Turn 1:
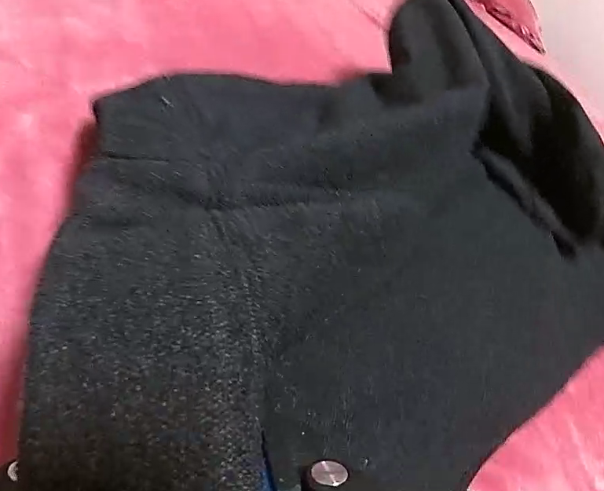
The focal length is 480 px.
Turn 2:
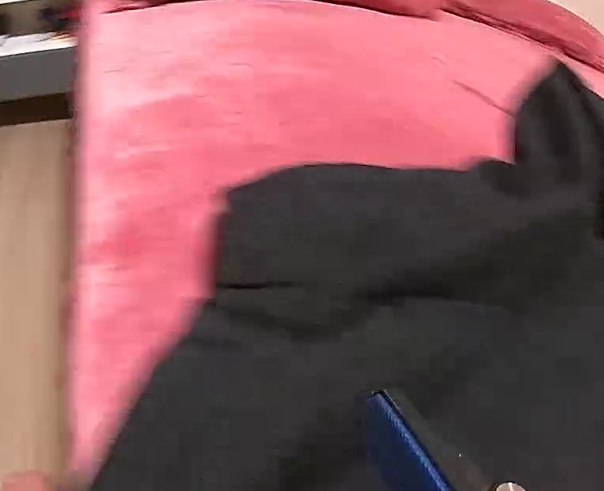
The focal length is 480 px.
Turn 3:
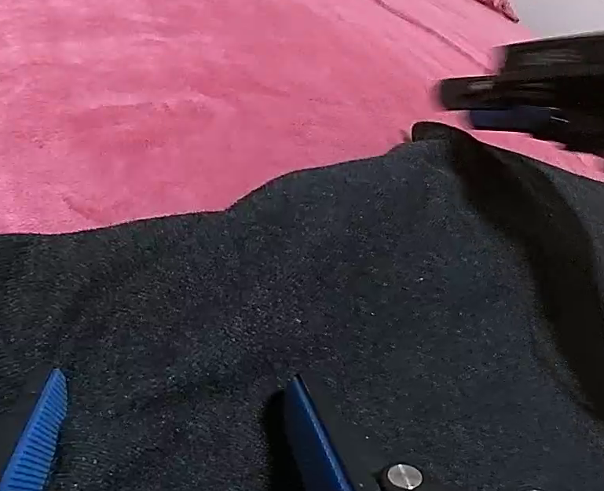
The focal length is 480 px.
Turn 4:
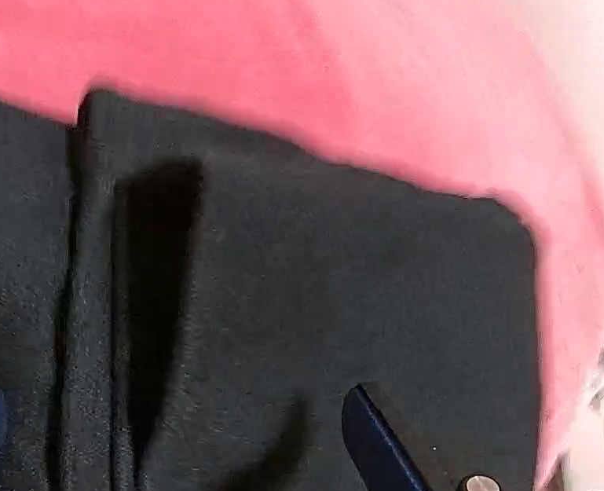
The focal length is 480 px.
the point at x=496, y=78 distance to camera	541 millimetres.
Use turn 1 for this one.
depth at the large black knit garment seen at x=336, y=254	204 millimetres.
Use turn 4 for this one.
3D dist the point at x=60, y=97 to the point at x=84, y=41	29 millimetres.
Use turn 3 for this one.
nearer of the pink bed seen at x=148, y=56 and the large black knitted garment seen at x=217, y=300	The large black knitted garment.
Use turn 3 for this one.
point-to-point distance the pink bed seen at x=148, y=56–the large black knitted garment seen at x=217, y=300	187 millimetres.
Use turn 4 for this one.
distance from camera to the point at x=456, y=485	78 millimetres.
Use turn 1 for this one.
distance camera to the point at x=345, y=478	78 millimetres.
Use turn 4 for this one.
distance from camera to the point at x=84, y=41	150 millimetres.
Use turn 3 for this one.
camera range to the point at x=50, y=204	163 millimetres.
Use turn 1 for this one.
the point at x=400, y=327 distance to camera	208 millimetres.
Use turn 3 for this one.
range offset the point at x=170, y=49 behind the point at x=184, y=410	160 millimetres.
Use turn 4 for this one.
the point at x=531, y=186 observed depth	476 millimetres.
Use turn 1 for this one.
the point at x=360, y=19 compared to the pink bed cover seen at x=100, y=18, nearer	The pink bed cover seen at x=100, y=18.
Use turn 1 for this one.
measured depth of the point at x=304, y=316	192 millimetres.
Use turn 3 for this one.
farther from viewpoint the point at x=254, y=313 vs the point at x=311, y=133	The point at x=311, y=133.
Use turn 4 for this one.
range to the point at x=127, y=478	99 millimetres.
